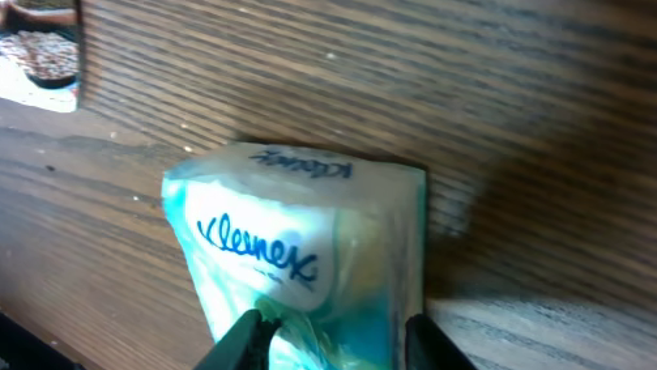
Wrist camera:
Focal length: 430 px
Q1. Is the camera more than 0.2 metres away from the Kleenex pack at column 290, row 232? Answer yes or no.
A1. No.

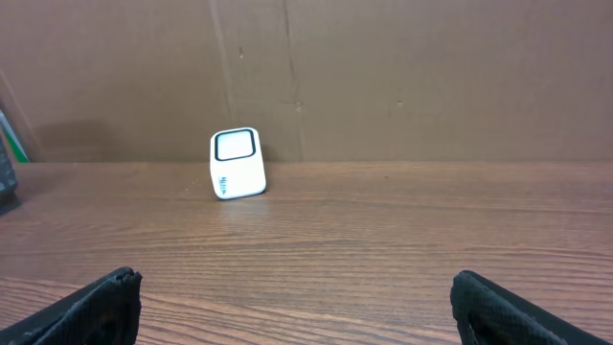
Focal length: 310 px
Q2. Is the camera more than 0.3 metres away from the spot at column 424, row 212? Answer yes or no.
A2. Yes.

